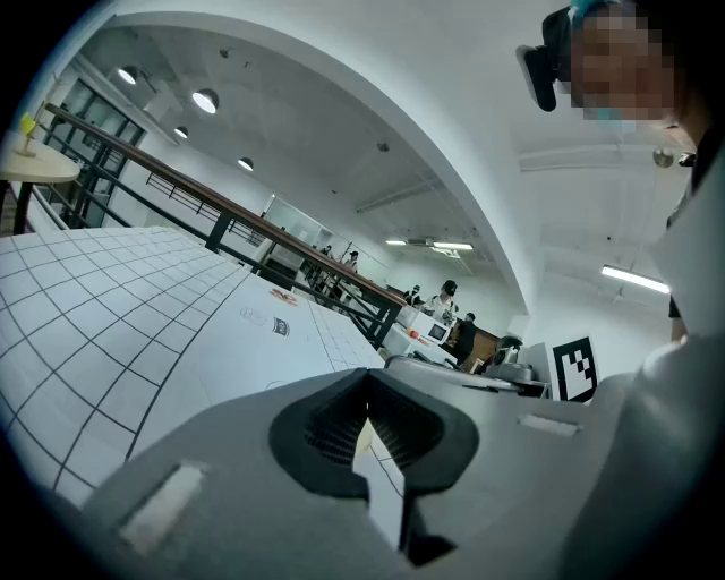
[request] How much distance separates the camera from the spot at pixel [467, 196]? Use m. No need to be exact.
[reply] 1.29 m, roughly.
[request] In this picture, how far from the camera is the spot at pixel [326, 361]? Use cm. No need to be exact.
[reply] 41 cm or so.
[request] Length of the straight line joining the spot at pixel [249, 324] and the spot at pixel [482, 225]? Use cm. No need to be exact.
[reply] ~202 cm
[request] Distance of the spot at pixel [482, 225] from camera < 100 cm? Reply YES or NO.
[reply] NO
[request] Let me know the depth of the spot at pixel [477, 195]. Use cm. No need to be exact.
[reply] That's 128 cm.
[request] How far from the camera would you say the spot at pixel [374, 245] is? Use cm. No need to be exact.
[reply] 496 cm, roughly.
